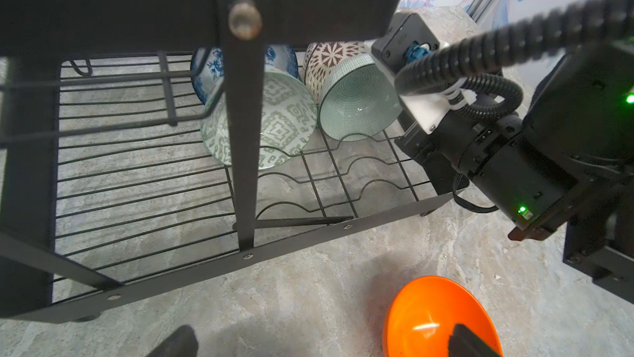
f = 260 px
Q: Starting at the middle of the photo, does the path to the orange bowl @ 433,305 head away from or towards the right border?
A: towards
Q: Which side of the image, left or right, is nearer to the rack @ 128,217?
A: left
